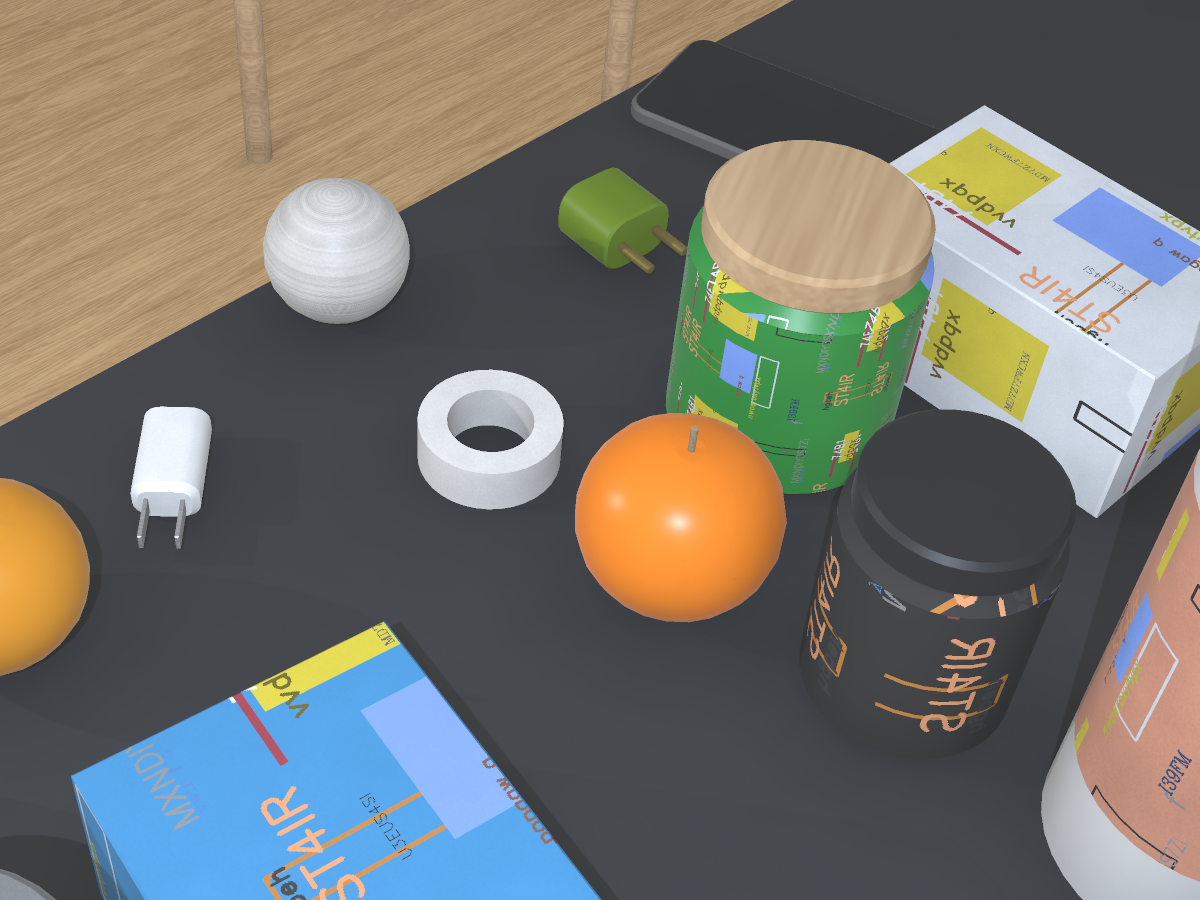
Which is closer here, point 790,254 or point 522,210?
point 790,254

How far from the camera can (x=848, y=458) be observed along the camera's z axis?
0.65 meters

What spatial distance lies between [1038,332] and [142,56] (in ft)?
5.26

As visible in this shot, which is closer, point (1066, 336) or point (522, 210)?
point (1066, 336)

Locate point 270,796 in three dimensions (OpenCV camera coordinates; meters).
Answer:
(-0.089, 0.094, 0.478)

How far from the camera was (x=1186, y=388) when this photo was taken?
647 mm

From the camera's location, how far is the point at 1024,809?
0.57 meters

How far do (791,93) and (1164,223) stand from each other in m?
0.21

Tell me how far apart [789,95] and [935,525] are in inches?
14.06

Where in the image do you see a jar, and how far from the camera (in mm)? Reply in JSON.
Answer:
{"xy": [936, 582], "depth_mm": 516}

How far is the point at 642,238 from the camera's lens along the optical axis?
0.74 meters

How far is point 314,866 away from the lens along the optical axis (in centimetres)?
46.4

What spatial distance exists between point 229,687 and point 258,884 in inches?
5.10

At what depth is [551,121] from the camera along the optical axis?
6.567 ft

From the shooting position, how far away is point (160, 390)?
671 millimetres

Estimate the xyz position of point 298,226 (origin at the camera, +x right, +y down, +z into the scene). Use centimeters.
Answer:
(-11.4, -8.4, 66.5)

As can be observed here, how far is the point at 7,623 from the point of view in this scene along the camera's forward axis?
0.54m

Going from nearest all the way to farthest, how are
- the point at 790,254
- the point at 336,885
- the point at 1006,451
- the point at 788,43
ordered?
the point at 336,885 → the point at 1006,451 → the point at 790,254 → the point at 788,43
